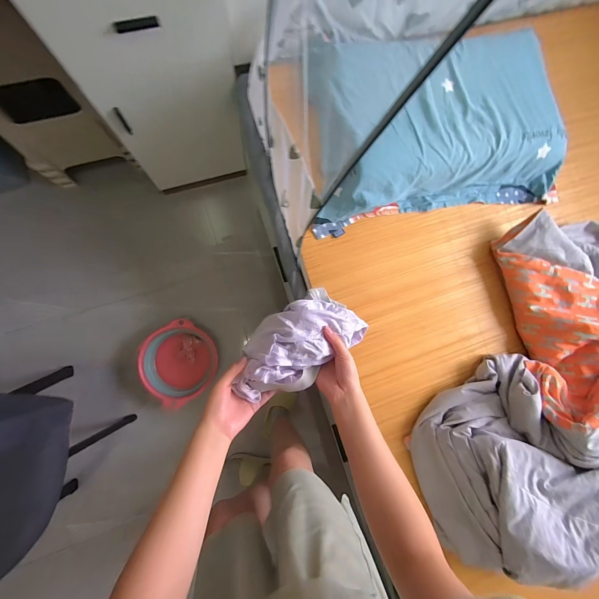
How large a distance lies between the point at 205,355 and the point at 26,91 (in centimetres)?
93.5

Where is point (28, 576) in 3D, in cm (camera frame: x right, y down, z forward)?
(-135.8, 139.2, 142.4)

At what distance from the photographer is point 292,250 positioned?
0.71m

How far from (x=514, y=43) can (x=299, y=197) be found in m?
0.70

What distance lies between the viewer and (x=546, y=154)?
2.437 feet

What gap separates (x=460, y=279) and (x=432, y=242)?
12.3cm

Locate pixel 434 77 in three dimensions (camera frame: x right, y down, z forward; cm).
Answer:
(33.1, -54.4, 69.7)

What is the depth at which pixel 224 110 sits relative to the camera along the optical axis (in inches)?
30.92

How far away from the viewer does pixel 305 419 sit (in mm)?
1066

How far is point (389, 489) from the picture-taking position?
1.228 feet

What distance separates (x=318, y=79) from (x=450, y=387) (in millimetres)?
828

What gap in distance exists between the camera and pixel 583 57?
952 millimetres

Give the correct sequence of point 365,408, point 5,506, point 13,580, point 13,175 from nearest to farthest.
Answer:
point 365,408, point 5,506, point 13,175, point 13,580

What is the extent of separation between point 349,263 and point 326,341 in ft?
1.16

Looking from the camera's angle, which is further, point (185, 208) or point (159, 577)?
point (185, 208)

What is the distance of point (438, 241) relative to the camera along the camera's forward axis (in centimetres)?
77.3

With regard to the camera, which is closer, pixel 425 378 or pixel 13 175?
pixel 425 378

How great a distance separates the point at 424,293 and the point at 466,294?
0.11 meters

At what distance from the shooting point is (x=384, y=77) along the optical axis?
2.187ft

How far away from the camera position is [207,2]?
575 millimetres

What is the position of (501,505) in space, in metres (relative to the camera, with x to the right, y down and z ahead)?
(0.404, 0.412, 0.567)

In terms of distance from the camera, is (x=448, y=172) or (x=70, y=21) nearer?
(x=70, y=21)

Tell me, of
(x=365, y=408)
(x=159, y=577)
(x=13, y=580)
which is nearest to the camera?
(x=159, y=577)
